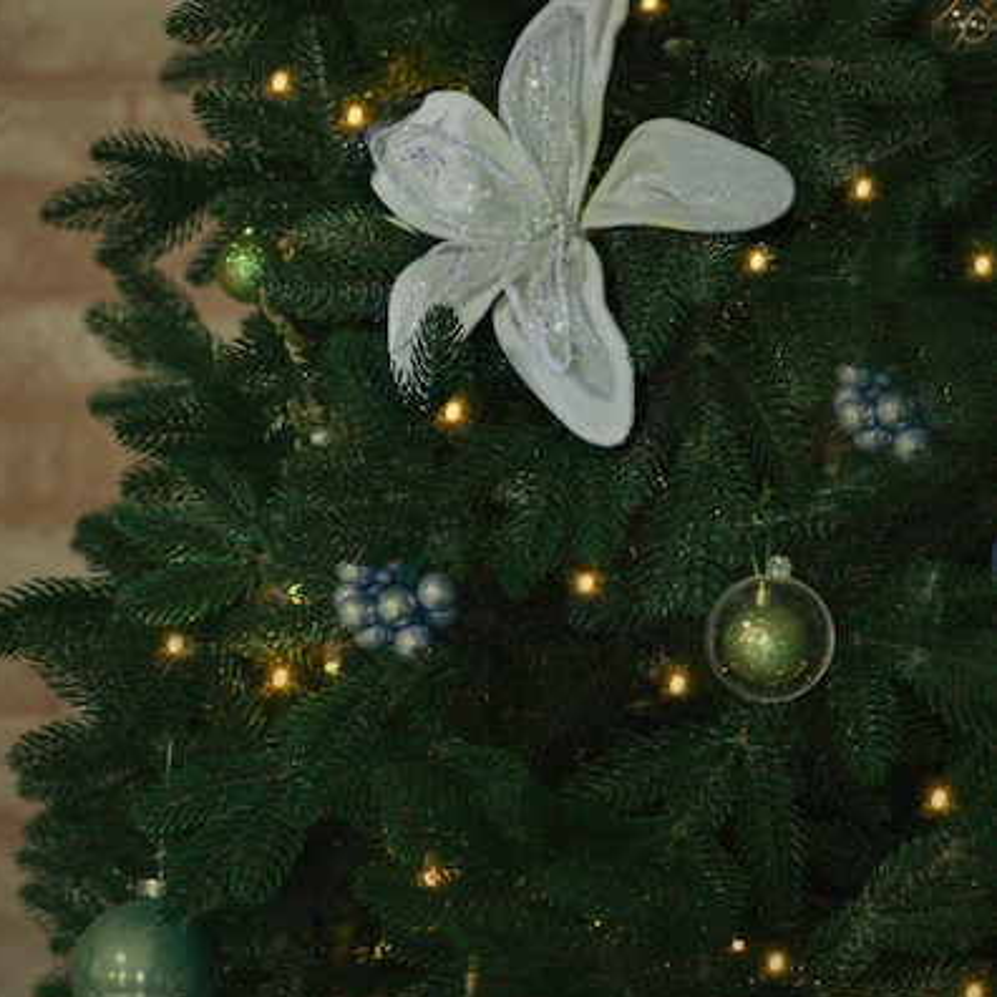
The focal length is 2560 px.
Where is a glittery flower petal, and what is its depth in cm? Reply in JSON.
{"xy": [688, 182], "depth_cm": 157.0}
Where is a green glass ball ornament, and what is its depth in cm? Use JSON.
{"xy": [771, 635], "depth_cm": 153.6}
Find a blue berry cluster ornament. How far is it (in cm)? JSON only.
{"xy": [394, 608], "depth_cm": 164.4}
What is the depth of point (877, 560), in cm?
161.7
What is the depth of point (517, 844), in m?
1.556
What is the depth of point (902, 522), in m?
1.616
